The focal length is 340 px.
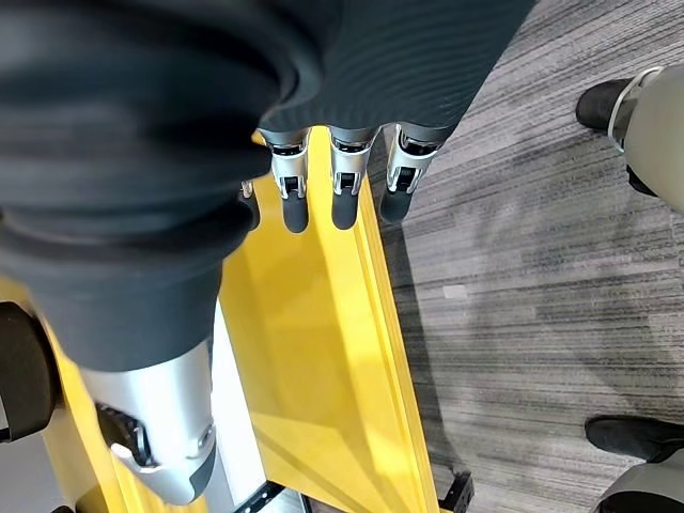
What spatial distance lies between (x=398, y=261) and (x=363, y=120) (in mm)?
572

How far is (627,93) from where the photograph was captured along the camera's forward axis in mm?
394

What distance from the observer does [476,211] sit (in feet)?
1.826

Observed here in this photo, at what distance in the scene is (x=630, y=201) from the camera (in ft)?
1.482

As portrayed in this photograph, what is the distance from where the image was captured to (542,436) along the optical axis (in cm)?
57.0

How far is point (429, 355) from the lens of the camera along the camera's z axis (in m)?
0.652

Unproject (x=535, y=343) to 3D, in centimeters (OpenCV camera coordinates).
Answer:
(34.2, 11.5, 54.9)

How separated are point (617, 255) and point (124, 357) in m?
0.610

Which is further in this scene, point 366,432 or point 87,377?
point 366,432

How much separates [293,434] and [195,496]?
68.9 centimetres

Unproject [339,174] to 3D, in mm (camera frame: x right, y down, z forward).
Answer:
(7, -47, 162)

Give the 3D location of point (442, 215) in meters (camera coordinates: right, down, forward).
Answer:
(0.204, -0.100, 0.585)

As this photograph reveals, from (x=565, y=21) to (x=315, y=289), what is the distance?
51.2cm

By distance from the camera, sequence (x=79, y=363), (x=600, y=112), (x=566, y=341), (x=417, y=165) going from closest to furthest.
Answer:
(x=79, y=363), (x=417, y=165), (x=600, y=112), (x=566, y=341)

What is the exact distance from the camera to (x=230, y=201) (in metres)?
0.062

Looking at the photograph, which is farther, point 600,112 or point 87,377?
point 600,112

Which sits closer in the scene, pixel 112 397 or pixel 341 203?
pixel 112 397

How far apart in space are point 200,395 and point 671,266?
0.611 meters

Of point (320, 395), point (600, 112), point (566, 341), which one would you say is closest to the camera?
point (600, 112)

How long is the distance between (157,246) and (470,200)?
1.911 ft

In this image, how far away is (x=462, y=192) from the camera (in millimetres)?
562

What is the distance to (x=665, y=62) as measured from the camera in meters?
0.397

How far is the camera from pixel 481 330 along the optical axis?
58.7 centimetres
